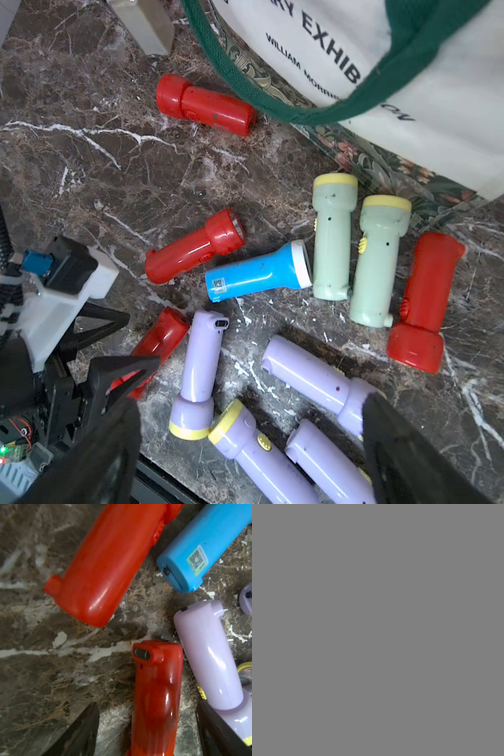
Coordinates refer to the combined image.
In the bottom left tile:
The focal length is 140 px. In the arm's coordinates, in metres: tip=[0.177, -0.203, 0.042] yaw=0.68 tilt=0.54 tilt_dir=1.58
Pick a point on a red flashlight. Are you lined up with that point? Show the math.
Red flashlight: at (156, 689)
Spot straight below the gripper: (144, 704)
Error right in the picture ~ 0.007 m
Error up in the picture ~ 0.011 m
Picture right, in the arm's axes = (cos(yaw), sin(yaw)) = (cos(0.68), sin(0.68)) = (0.778, 0.629)
Picture up, in the arm's axes = (-sin(yaw), cos(yaw)) = (-0.629, 0.778)
Move = error right * picture right + error up * picture up = 0.007 * (0.778, 0.629) + 0.011 * (-0.629, 0.778) = (-0.001, 0.013) m
Goal = tip + move = (0.177, -0.203) + (-0.001, 0.013) = (0.176, -0.190) m
Length of the move = sqrt((-0.001)**2 + 0.013**2) = 0.013 m
Lined up (within 0.02 m)? 0.013 < 0.02, so yes
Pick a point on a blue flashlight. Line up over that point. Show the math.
Blue flashlight: at (209, 543)
Spot straight below the gripper: (144, 704)
Error right in the picture ~ 0.049 m
Error up in the picture ~ 0.110 m
Picture right, in the arm's axes = (cos(yaw), sin(yaw)) = (cos(0.68), sin(0.68)) = (0.778, 0.629)
Picture up, in the arm's axes = (-sin(yaw), cos(yaw)) = (-0.629, 0.778)
Move = error right * picture right + error up * picture up = 0.049 * (0.778, 0.629) + 0.110 * (-0.629, 0.778) = (-0.031, 0.116) m
Goal = tip + move = (0.177, -0.203) + (-0.031, 0.116) = (0.146, -0.087) m
Length of the move = sqrt((-0.031)**2 + 0.116**2) = 0.120 m
Lined up to begin with (within 0.02 m)? 0.120 >= 0.02, so no
